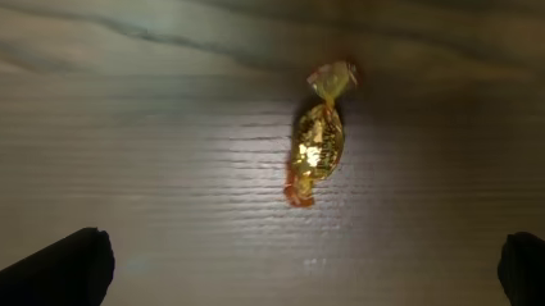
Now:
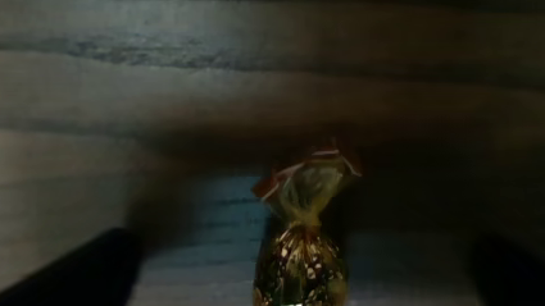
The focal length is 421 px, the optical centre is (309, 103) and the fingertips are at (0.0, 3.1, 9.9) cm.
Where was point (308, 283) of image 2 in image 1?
[325, 134]
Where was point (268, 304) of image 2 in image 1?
[302, 145]
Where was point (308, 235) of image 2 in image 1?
[326, 109]
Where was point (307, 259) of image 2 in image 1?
[325, 121]
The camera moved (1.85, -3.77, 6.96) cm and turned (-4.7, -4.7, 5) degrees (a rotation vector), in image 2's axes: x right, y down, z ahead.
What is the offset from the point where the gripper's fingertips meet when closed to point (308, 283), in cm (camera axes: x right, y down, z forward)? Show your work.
Match in image 1: (325, 134)
Lens distortion: small
Corrected for the turn = (325, 134) rotated by (4.7, 4.7, -5) degrees = (361, 96)
Parallax in y = 96 - 283 = -187 px
Pixels from centre = 96 - 103 = -7 px
Depth = (focal length · move down - pixels from centre · move ahead) / parallax = (421 · (-3.77) - (-7) · 6.96) / (-187) = (-1587.17 - (-48.72)) / (-187) = -1538.45 / (-187) = 8.2 cm
Right of the camera = (x - centre x) · depth / focal length = (308 - 309) · 8.2 / 421 = 0.0 cm
Down from the camera = (y - centre y) · depth / focal length = (283 - 103) · 8.2 / 421 = 3.5 cm
From the fingertips = (right, down, depth) - fingertips = (0.0, 3.5, 8.2) - (0.0, 3.1, 9.9) = (0.0, 0.4, -1.7) cm
Between the fingers? yes
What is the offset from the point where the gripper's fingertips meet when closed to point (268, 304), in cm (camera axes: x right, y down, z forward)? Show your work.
Match in image 1: (302, 145)
Lens distortion: small
Corrected for the turn = (302, 145) rotated by (4.7, 4.7, -5) degrees = (339, 109)
Parallax in y = 109 - 304 = -195 px
Pixels from centre = 109 - 103 = 6 px
Depth = (focal length · move down - pixels from centre · move ahead) / parallax = (421 · (-3.77) - 6 · 6.96) / (-195) = (-1587.17 - 41.76) / (-195) = -1628.93 / (-195) = 8.4 cm
Right of the camera = (x - centre x) · depth / focal length = (268 - 309) · 8.4 / 421 = -0.8 cm
Down from the camera = (y - centre y) · depth / focal length = (304 - 103) · 8.4 / 421 = 4.0 cm
From the fingertips = (right, down, depth) - fingertips = (-0.8, 4.0, 8.4) - (0.0, 3.1, 9.9) = (-0.8, 0.9, -1.5) cm
Between the fingers? yes
